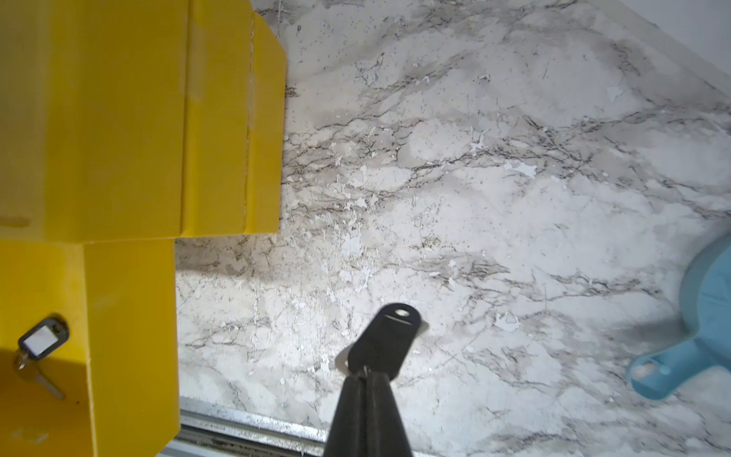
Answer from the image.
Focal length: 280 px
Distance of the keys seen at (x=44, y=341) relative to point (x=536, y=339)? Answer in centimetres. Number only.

44.3

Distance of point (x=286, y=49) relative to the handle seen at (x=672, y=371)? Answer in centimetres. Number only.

50.8

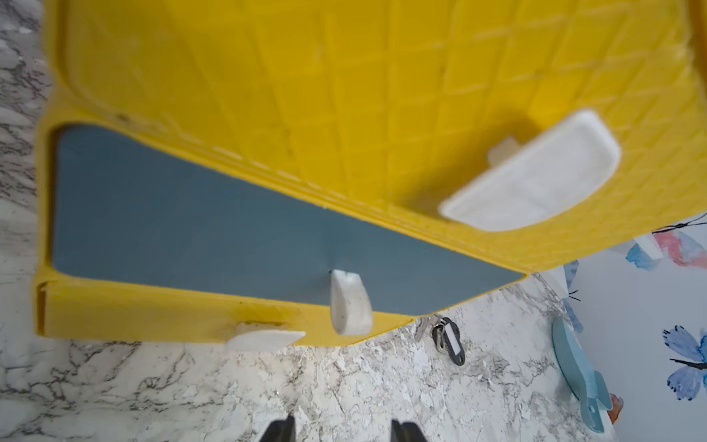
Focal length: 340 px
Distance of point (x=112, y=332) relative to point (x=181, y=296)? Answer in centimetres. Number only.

5.6

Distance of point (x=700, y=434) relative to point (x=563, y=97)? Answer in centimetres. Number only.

77.4

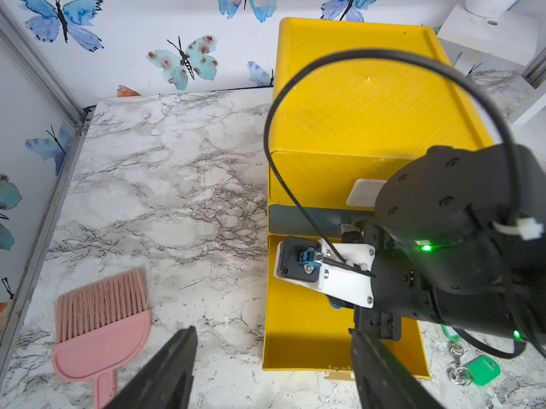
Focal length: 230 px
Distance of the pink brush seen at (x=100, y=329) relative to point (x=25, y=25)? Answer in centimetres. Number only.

51.2

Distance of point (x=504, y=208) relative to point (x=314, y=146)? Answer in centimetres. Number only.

11.7

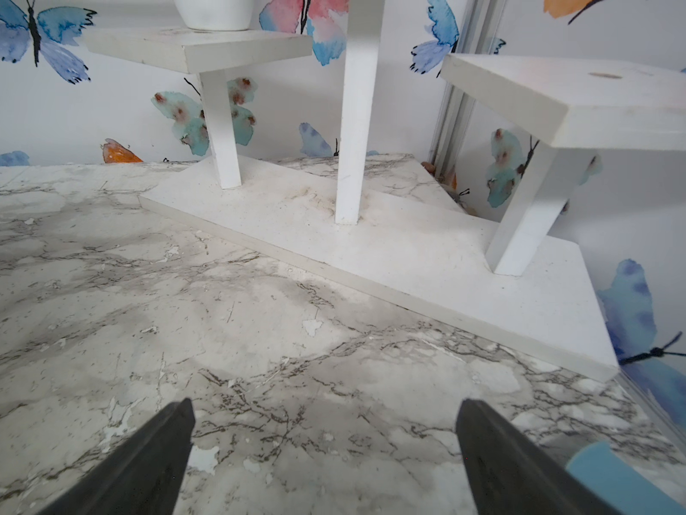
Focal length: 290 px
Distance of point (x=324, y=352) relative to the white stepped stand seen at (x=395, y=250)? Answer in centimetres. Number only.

12.3

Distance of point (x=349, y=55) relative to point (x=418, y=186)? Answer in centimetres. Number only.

22.5

